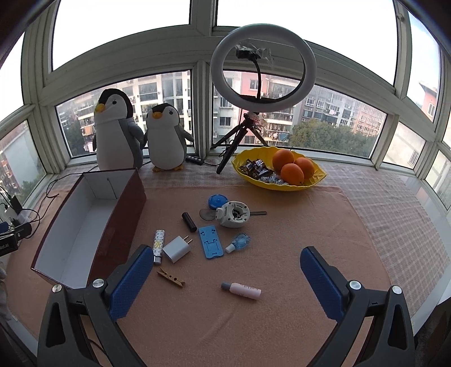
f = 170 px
### If the robot clears objects from right to left in the image, which does it pick first, the white round adapter or the patterned lighter?
the white round adapter

### Suppose the gripper picks items starting from the bottom of the frame and working up. Which of the white round adapter or the pink tube does it pick second?
the white round adapter

### In a 1x2 grid whose cells are indexed by decreasing x, which cell contains the yellow fruit bowl at 316,181, column 1 or column 0?
column 0

### Measured horizontally, which is nearer the right border of the photo: the patterned lighter or the white round adapter?
the white round adapter

